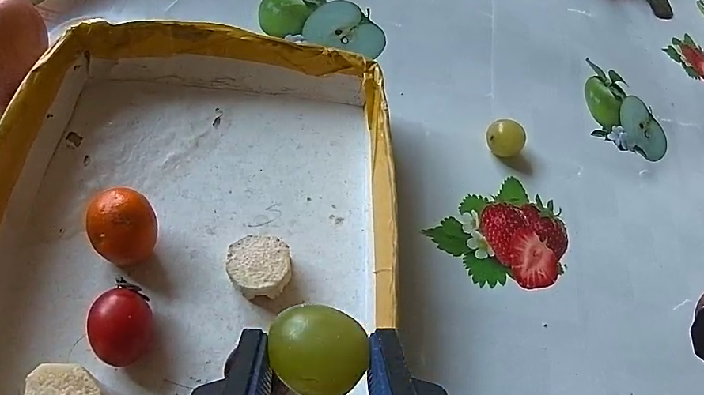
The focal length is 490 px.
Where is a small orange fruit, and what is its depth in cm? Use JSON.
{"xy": [119, 218], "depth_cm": 20.4}
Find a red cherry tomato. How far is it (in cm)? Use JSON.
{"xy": [119, 332], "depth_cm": 18.5}
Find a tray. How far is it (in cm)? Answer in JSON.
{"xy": [184, 114], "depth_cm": 27.5}
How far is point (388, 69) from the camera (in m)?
0.32
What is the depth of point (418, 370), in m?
0.22
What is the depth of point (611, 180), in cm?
30.3
